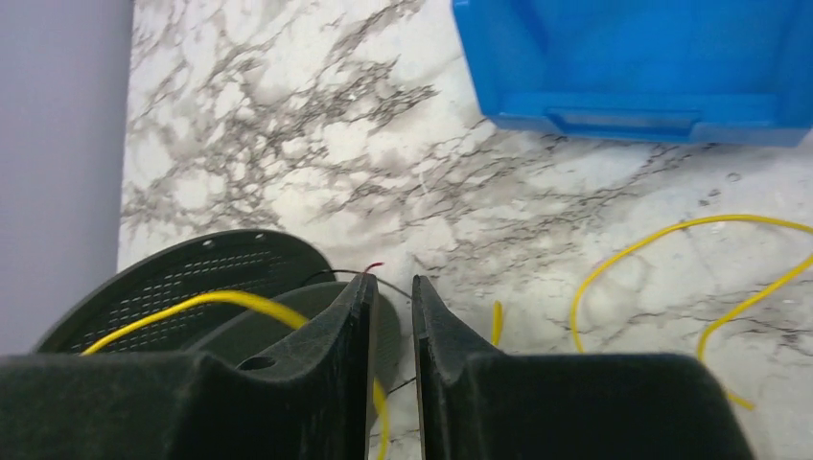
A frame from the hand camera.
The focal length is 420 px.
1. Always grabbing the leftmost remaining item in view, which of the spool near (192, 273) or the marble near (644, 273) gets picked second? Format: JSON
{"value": "the marble"}
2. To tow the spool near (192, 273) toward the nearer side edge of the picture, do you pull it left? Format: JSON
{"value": "yes"}
